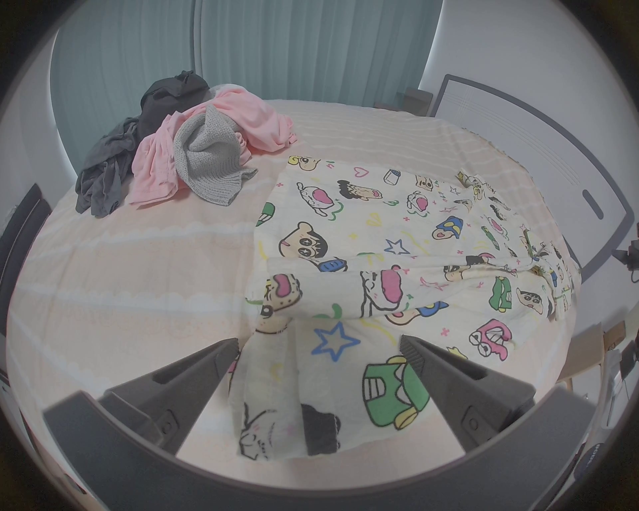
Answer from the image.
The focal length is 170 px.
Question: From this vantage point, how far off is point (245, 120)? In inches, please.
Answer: Around 8.0 inches.

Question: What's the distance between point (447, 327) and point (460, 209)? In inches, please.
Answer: Around 7.8 inches.

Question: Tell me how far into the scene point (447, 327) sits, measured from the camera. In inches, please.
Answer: Around 4.5 inches.

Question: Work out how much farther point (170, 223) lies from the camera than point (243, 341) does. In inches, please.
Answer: Around 2.1 inches.

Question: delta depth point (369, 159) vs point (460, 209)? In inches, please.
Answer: Around 3.0 inches.

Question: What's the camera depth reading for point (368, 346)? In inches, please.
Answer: Around 4.0 inches.

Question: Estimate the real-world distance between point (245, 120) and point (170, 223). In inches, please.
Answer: Around 7.1 inches.

